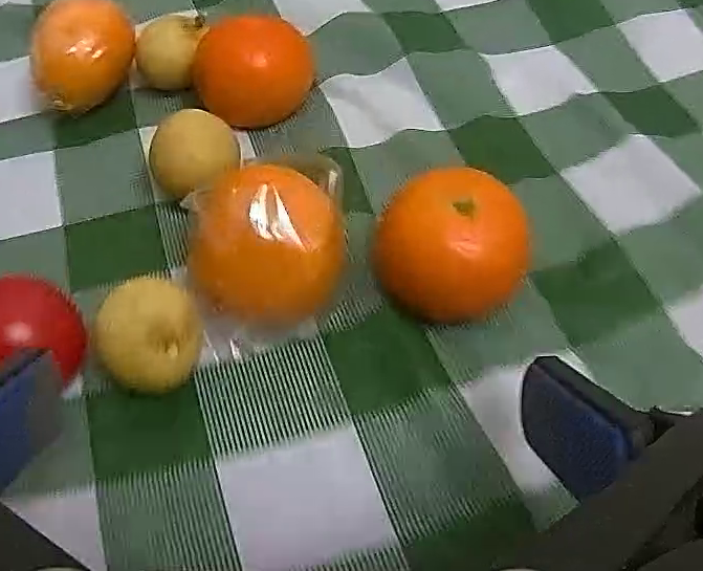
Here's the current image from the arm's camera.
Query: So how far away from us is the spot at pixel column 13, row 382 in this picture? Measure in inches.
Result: approx. 4.4 inches
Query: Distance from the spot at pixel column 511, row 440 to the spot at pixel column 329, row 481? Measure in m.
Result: approx. 0.042 meters
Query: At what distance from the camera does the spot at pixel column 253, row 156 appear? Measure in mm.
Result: approx. 231 millimeters
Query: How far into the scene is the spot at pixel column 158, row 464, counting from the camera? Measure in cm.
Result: approx. 17.1 centimeters
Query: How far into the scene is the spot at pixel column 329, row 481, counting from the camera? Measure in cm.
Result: approx. 16.9 centimeters
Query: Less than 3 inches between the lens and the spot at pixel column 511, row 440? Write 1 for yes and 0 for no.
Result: 0
